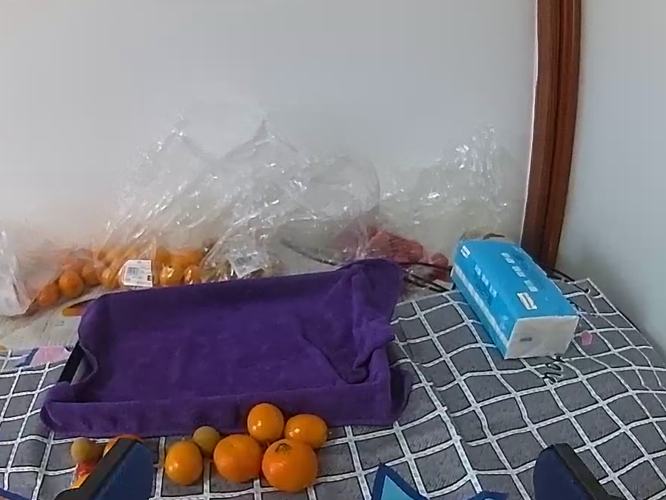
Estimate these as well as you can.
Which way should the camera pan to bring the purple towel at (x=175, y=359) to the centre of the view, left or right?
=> left
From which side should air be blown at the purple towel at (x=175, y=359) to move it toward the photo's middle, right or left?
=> left
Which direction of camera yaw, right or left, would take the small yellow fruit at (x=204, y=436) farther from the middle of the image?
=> right
